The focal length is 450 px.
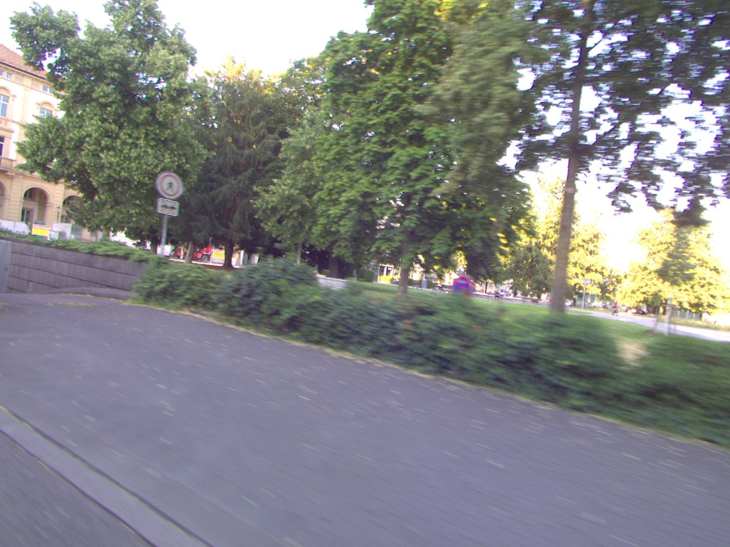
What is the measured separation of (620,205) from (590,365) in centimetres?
822

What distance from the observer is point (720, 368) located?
5.26 meters

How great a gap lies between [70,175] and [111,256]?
14.2 meters

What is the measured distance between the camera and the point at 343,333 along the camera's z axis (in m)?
7.80

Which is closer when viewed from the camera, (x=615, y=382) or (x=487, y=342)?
(x=615, y=382)

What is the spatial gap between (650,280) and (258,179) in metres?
67.7

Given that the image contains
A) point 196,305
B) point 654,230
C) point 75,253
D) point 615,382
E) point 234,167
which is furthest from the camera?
point 654,230

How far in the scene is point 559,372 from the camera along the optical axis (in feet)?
18.5

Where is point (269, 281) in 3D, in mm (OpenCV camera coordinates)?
(-1829, 162, 8889)

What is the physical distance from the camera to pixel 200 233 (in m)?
27.9

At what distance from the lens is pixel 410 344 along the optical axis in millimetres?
6893

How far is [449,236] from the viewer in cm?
1654

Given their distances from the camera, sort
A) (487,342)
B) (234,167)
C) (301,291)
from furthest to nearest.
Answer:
1. (234,167)
2. (301,291)
3. (487,342)

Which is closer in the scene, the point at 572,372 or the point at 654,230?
the point at 572,372

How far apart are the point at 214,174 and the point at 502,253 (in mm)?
20835

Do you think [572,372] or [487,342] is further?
[487,342]

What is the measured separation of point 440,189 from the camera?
41.7 feet

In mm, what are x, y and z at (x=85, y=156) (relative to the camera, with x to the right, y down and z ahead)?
(-12076, -4871, 20544)

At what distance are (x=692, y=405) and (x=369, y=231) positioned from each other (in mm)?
16405

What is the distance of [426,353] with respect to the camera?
674cm

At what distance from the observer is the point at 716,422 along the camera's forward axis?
15.5 feet

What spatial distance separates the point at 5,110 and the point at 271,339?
190 ft

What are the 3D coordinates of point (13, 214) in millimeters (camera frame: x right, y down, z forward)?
(-37499, -5960, 51143)
